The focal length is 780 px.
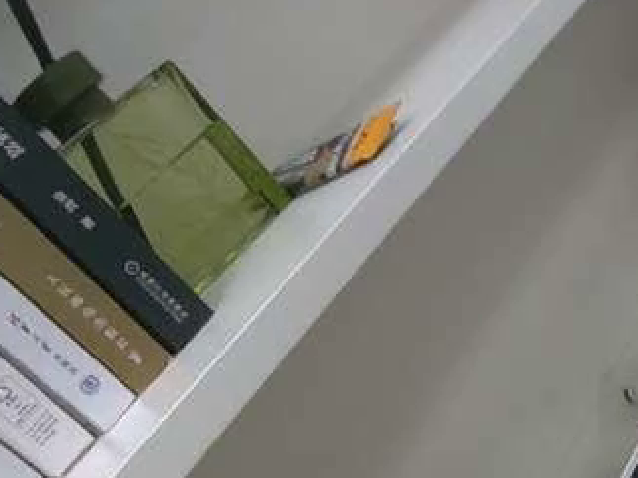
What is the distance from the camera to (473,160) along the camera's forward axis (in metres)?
0.66

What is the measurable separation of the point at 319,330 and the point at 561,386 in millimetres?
248

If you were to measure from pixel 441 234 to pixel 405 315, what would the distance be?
0.08 m

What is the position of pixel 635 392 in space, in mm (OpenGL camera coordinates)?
(269, -130, -627)

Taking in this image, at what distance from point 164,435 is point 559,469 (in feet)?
1.59

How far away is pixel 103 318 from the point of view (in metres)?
0.29

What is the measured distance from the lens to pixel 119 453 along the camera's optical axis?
25.2 centimetres

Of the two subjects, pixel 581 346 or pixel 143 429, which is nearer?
pixel 143 429

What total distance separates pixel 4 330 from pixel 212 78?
1.022 ft

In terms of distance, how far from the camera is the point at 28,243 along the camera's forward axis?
286 millimetres

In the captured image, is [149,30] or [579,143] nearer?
[149,30]

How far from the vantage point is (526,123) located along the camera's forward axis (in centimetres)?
70.1

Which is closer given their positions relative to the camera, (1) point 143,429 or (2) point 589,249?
(1) point 143,429

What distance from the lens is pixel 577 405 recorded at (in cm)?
66.3

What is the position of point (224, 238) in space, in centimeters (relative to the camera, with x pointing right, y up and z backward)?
(-4.5, 0.0, -39.0)

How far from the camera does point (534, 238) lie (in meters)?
0.68

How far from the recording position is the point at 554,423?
25.35 inches

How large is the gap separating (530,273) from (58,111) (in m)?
0.43

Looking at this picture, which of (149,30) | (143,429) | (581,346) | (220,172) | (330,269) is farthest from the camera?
(581,346)

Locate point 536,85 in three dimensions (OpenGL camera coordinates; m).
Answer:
(0.200, 0.141, -0.717)

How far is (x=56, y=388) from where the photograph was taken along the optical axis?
0.28 metres

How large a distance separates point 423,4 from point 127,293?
45.5 centimetres

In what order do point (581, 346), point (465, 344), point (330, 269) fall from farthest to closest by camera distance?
point (581, 346) > point (465, 344) > point (330, 269)
